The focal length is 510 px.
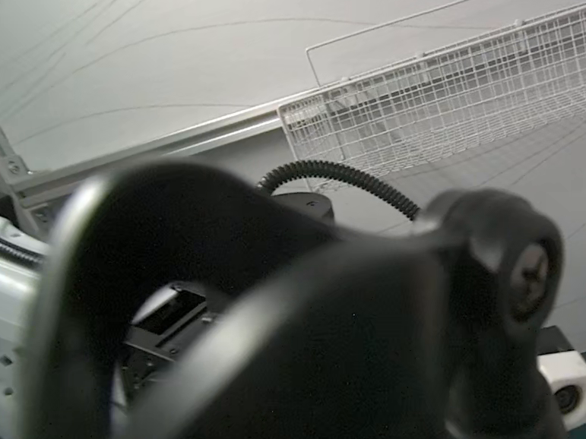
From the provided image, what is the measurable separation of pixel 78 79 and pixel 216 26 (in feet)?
0.613

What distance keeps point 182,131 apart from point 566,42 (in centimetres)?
47.8

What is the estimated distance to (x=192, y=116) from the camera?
71.2 cm

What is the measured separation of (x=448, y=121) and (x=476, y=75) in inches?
2.40

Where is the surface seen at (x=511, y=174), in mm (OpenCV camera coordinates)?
(275, -55, 605)

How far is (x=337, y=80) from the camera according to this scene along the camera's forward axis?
63.6 centimetres

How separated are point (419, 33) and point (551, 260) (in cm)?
57.6

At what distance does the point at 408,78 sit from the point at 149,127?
33.5 cm

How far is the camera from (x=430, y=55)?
22.46 inches

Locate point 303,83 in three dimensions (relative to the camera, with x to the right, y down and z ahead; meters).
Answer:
(0.019, -0.155, 0.656)

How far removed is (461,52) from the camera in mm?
570

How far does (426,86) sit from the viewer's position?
0.595 m

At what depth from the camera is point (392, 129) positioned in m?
0.619

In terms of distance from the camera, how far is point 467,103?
58.5 centimetres

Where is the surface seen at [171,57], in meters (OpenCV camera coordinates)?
(-0.133, -0.182, 0.698)

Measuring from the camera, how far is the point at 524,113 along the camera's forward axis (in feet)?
1.845

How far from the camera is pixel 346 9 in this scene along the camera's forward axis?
0.614 metres
